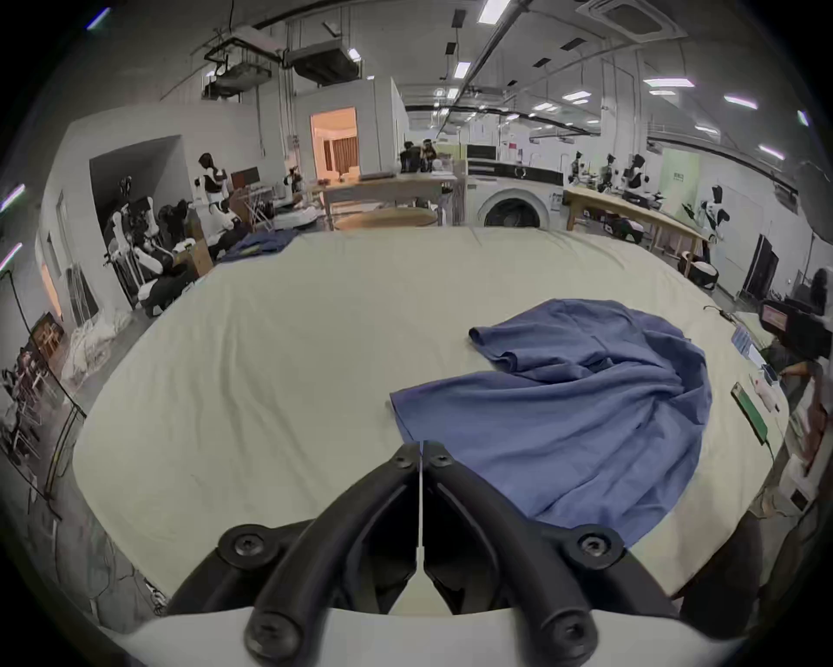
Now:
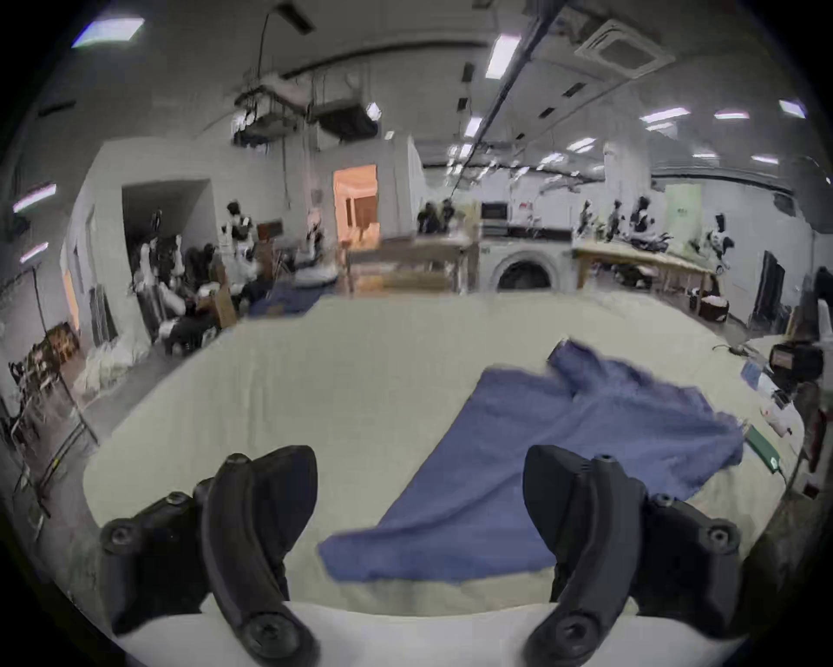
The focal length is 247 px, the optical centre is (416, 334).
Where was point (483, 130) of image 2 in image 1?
[471, 75]
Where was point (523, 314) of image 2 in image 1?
[512, 248]
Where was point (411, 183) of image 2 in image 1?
[393, 124]
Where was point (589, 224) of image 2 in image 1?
[580, 174]
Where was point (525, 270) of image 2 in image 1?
[514, 208]
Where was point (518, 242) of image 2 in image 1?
[506, 180]
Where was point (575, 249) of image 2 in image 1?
[565, 192]
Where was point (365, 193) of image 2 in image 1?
[344, 135]
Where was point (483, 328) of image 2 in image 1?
[471, 259]
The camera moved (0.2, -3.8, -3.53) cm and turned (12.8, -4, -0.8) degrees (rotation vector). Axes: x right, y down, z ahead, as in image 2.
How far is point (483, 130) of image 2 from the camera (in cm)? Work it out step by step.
In image 1: (471, 75)
Lens distortion: too large to triangulate
Depth ~ 546.1 cm
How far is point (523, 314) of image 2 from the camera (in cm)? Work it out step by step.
In image 1: (512, 248)
Lens distortion: small
Without the rotation = (512, 248) rotated by (-12.8, 4, 0.8) degrees = (528, 306)
Shift in y = 306 - 314 = -8 px, too small to triangulate
Depth ~ 77.4 cm
